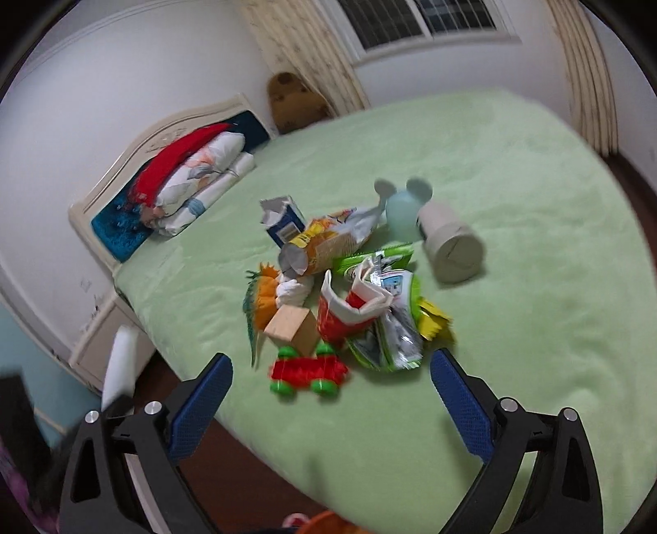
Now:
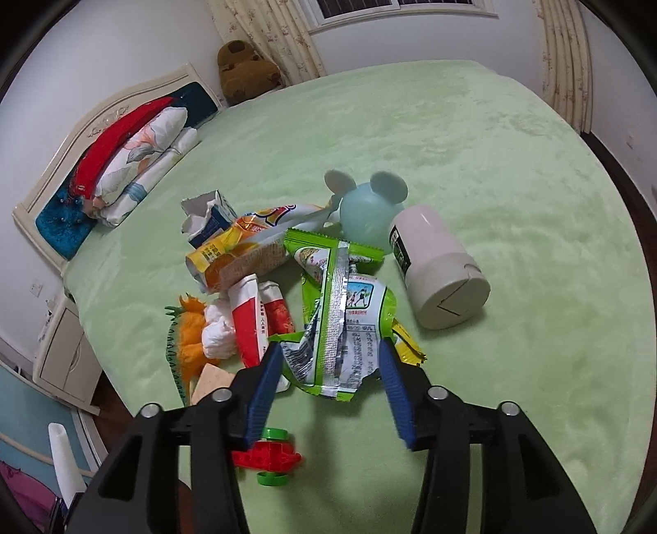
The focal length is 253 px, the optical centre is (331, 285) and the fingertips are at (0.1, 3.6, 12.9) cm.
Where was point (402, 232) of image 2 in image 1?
[422, 217]
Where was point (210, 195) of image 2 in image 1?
[283, 198]
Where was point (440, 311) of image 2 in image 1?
[450, 264]
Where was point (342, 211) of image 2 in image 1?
[388, 212]
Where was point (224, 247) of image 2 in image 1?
[314, 233]
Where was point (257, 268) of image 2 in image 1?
[338, 251]
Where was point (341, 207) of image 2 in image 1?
[387, 209]
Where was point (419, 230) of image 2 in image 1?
[432, 212]
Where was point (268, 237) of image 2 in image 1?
[343, 229]
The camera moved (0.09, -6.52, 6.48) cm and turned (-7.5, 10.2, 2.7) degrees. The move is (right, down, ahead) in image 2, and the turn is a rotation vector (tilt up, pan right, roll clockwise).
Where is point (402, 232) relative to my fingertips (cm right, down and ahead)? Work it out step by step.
Match in image 1: (422, 217)
Lens distortion: too large to triangulate
Depth ~ 16.2 cm
Right of the camera ~ 4.7 cm
Down from the camera ~ -3.6 cm
Offset = (right, down, depth) - fingertips = (4.7, -3.6, 16.2) - (0.1, 3.6, 12.9) = (4.6, -7.2, 3.3) cm
Is that point where the fingertips would close? no
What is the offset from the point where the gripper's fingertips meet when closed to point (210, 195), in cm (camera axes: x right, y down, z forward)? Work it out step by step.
Match in image 1: (283, 198)
Lens distortion: too large to triangulate
Depth ~ 25.1 cm
Right of the camera ~ -13.7 cm
Down from the camera ~ -10.3 cm
Offset = (right, down, depth) - fingertips = (-13.7, -10.3, 25.1) - (0.1, 3.6, 12.9) = (-13.8, -13.9, 12.2) cm
Is that point where the fingertips would close? no
